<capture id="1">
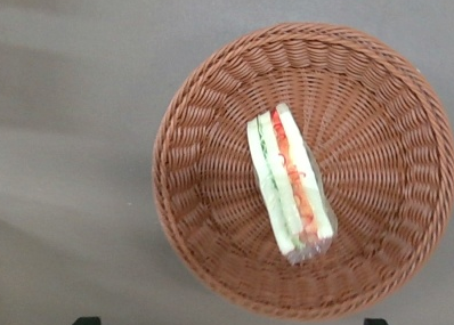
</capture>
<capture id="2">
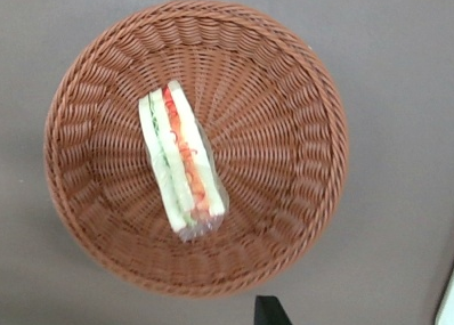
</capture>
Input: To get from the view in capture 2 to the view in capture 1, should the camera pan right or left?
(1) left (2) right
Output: 1
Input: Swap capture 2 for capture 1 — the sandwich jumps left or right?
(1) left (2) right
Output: 2
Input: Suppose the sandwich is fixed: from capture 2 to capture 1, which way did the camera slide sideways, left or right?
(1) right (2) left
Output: 2
